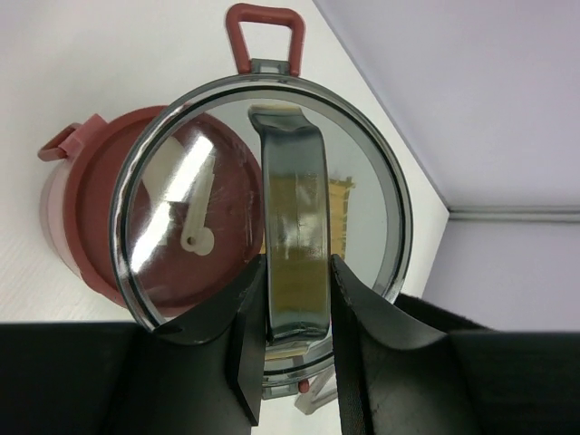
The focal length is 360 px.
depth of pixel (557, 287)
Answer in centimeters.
Roughly 66.8 centimeters from the viewpoint.
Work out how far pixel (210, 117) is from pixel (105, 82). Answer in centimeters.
roughly 26.9 centimeters
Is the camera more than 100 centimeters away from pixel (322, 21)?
no
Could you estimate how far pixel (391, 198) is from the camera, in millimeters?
Close to 175 millimeters.
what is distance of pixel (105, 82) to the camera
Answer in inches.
I'd say 14.2 inches.
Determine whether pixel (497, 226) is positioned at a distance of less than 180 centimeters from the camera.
yes
